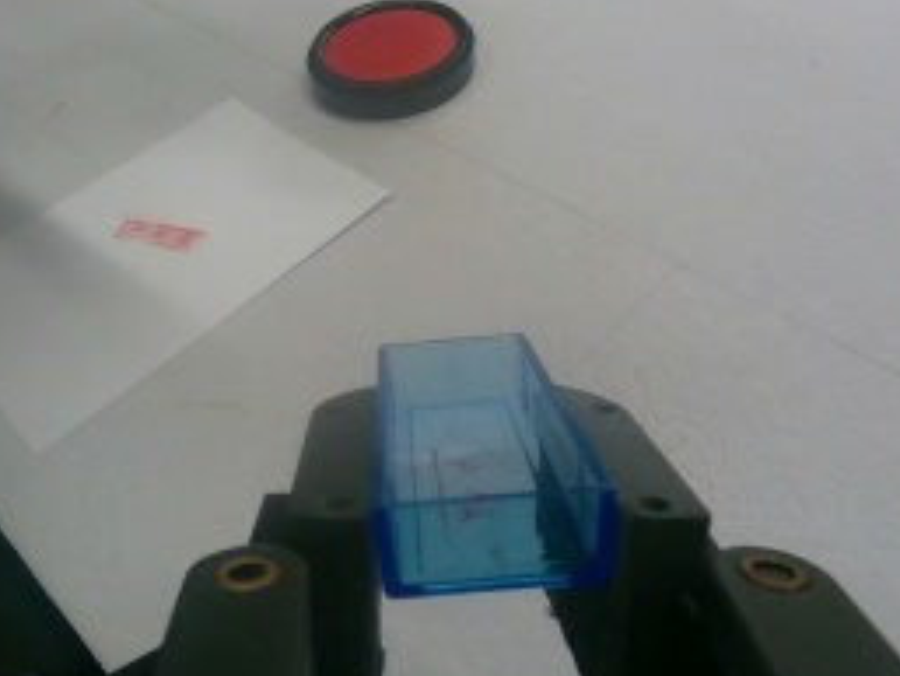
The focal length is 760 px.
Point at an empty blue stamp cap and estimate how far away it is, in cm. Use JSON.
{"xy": [492, 464], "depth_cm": 8.5}
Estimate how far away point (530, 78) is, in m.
0.305
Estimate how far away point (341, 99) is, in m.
0.300
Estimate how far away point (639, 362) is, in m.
0.220
